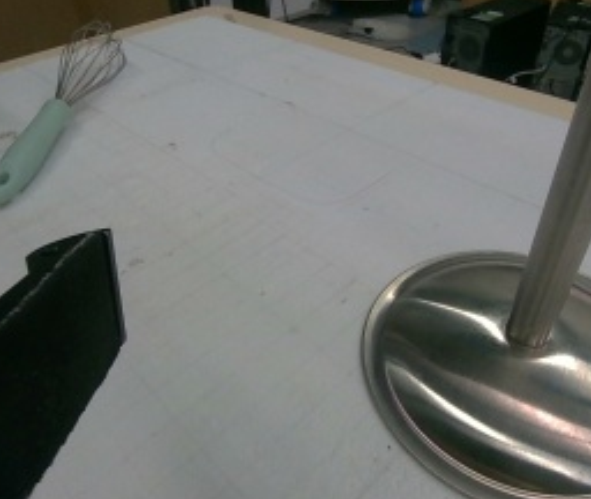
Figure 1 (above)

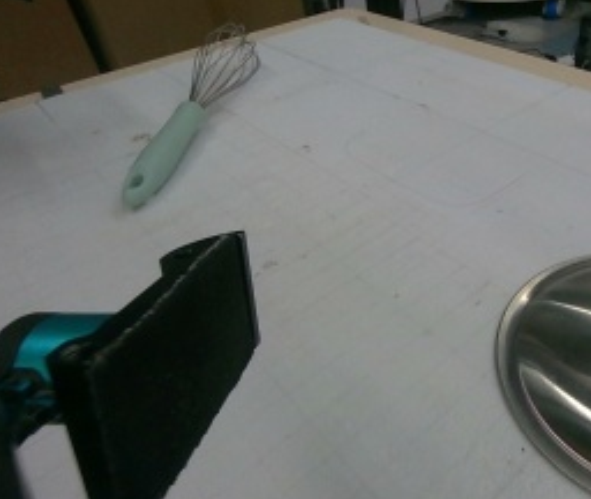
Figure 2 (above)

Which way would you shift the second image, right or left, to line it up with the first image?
Left.
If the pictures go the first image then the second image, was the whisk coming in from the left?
Yes.
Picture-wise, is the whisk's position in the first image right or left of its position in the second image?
Left.
